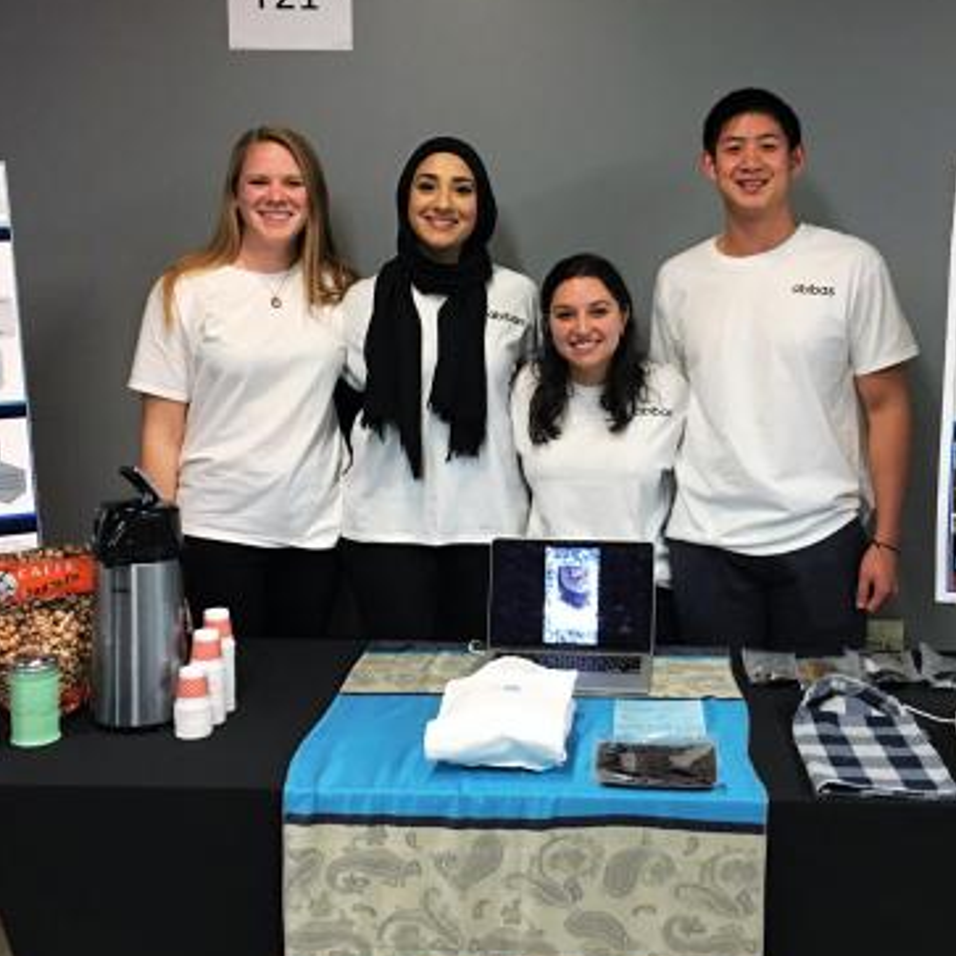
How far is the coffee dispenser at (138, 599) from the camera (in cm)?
163.5
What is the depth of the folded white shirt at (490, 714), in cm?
152.4
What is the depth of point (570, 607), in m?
1.91
